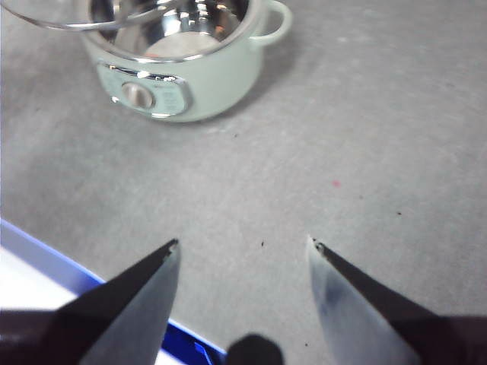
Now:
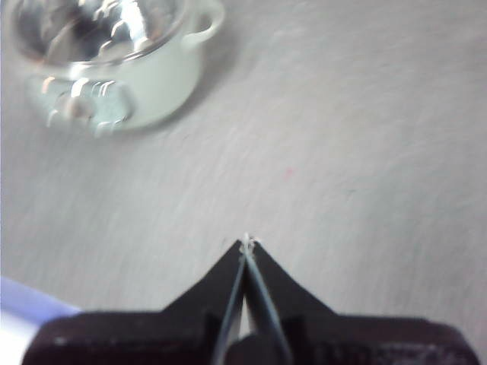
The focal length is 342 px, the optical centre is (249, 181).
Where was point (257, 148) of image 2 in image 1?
[305, 156]
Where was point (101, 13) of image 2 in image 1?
[170, 3]
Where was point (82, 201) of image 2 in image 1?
[131, 186]
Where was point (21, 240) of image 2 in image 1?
[72, 215]
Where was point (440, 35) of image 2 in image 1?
out of view
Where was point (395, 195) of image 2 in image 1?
[444, 224]
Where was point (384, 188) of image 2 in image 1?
[433, 215]
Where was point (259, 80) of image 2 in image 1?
[315, 86]
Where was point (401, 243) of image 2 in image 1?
[443, 275]
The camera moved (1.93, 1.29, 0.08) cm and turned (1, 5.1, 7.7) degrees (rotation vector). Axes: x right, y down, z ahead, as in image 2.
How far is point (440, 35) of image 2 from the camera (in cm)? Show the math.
Match in image 1: out of view, so can't triangulate
Depth by eye ≈ 60.8 cm
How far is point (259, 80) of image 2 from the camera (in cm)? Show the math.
Match in image 1: (315, 86)
Lens distortion: small
Without the rotation = (315, 86) rotated by (-1, -5.1, -7.7) degrees = (271, 88)
Shift in x = 271 - 259 = 12 px
Pixels from centre = 271 - 249 = 22 px
Depth = (focal length × move right - pixels from centre × move ahead) / shift = (342 × 1.93 - 22 × 0.08) / 12 = (660.06 - 1.76) / 12 = 658.3 / 12 = 54.9 cm
